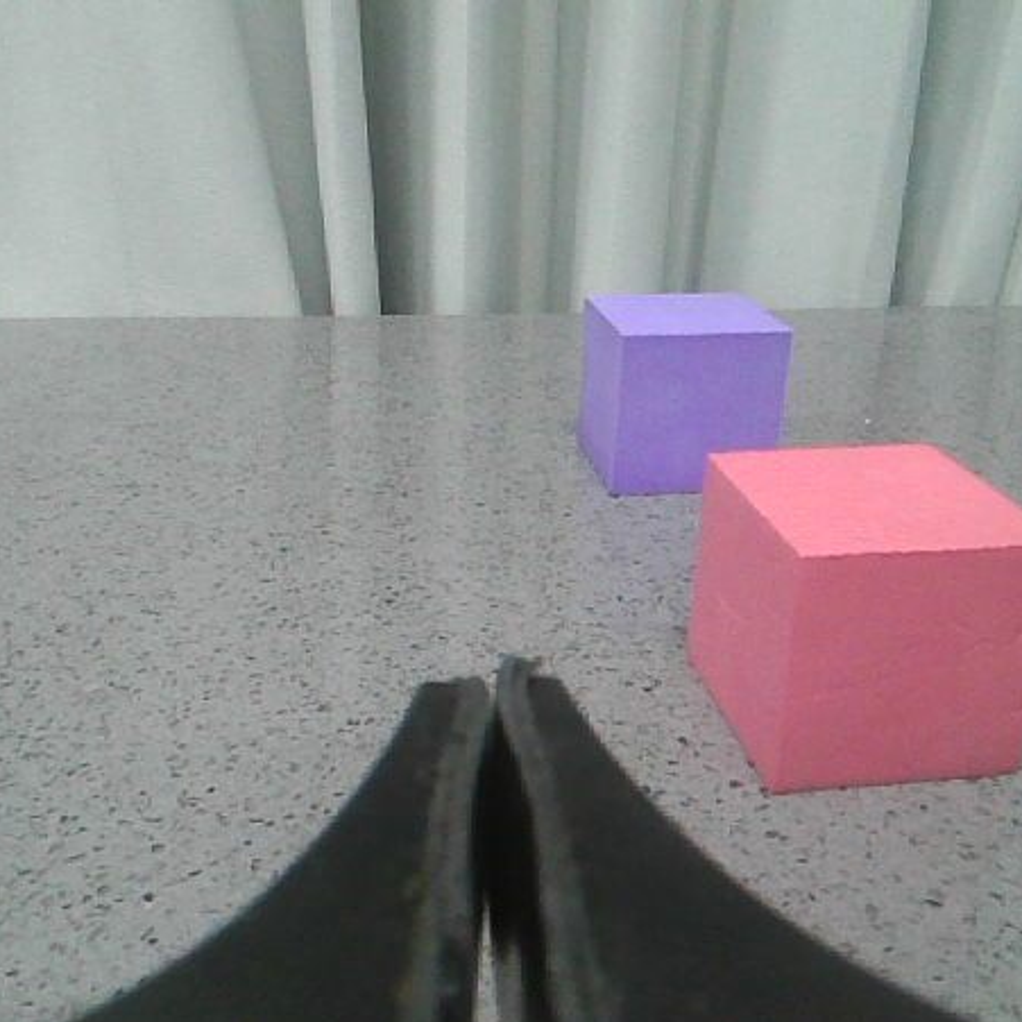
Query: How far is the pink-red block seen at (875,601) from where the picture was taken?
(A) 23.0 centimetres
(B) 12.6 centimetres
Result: A
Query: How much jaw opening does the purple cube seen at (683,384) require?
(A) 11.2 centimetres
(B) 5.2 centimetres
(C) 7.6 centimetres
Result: C
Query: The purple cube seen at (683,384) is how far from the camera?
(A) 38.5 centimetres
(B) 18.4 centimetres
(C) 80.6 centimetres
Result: A
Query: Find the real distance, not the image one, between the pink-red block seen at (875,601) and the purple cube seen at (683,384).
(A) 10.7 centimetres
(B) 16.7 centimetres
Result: B
